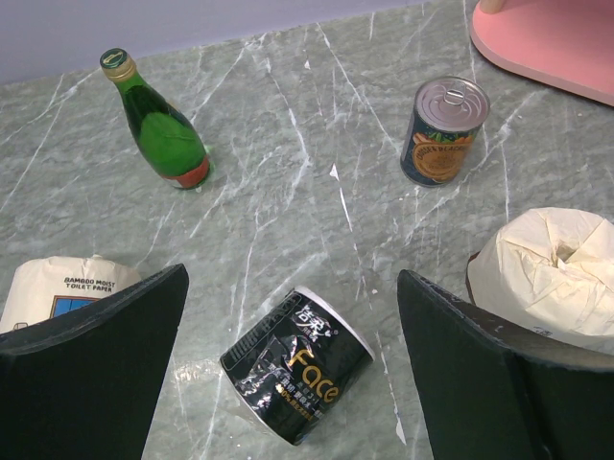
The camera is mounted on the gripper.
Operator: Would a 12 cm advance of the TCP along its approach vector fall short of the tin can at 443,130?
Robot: Yes.
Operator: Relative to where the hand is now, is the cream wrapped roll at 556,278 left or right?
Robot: right
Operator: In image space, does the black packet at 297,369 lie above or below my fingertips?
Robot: Below.
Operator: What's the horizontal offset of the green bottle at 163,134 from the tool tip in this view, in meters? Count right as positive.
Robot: -0.151
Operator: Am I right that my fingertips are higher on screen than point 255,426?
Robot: Yes.
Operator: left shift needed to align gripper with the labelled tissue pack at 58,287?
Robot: Yes.
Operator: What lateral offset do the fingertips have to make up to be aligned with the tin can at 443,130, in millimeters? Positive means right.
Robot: +139
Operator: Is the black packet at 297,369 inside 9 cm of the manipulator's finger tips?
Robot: No.
